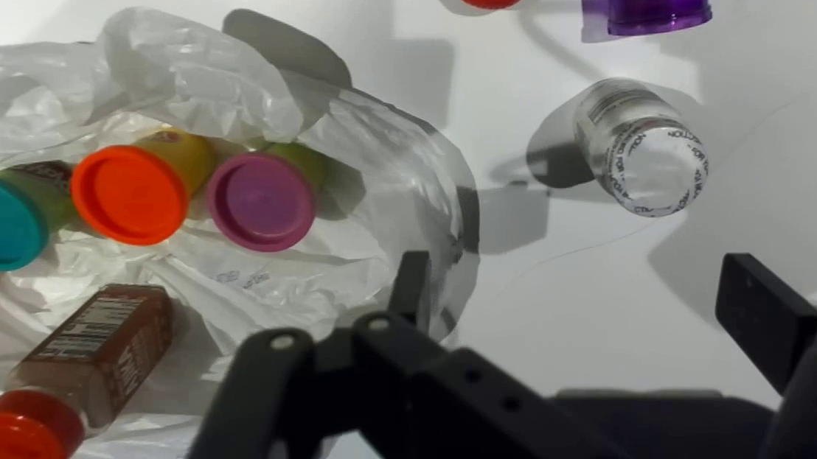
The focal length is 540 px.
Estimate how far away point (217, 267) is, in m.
0.322
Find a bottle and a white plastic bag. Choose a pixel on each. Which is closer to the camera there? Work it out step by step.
Bottle: pixel (77, 379), depth ≈ 27.1 cm
White plastic bag: pixel (165, 71), depth ≈ 23.8 cm
Compare the depths: 23.8 < 27.1
Answer: white plastic bag
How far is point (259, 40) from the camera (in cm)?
28.1
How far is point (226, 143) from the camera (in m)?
0.299
